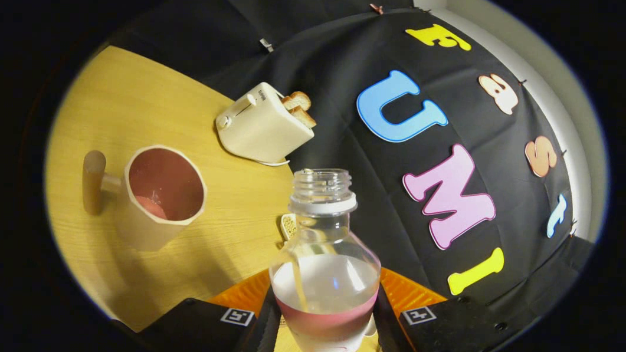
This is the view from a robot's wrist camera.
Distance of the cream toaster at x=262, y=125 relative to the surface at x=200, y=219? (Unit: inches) 9.2
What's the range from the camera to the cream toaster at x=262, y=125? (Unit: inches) 14.5
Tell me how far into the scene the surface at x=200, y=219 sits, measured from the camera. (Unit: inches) 9.7
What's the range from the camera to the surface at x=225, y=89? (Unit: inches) 34.5
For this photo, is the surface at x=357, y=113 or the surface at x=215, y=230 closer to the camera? surface at x=215, y=230
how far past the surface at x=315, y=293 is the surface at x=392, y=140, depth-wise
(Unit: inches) 21.4
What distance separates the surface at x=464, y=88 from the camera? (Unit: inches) 21.2
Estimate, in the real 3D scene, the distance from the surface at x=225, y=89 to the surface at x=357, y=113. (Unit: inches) 28.8
